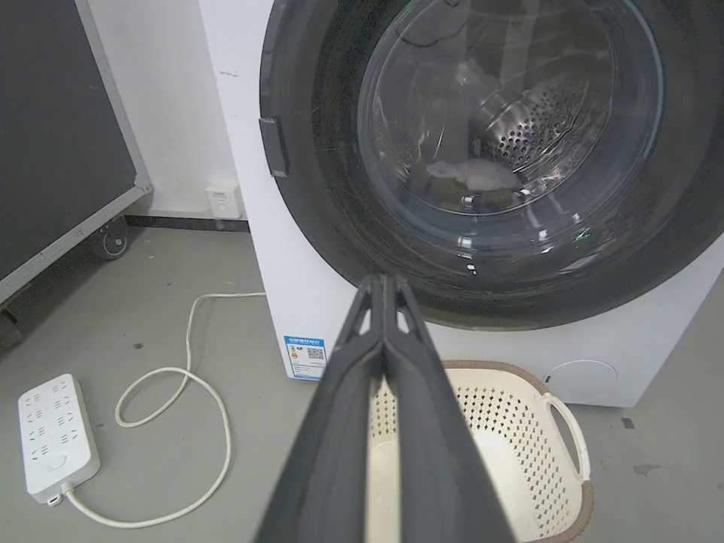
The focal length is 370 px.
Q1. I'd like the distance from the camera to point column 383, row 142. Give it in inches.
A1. 17.0 inches

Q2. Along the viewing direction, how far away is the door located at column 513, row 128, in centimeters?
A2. 40.3 centimeters

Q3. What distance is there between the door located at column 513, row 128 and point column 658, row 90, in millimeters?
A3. 141 millimeters

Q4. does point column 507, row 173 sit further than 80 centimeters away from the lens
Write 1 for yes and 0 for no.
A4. 0

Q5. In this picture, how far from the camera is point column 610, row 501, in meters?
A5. 0.514 meters

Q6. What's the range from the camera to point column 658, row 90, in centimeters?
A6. 32.9 centimeters

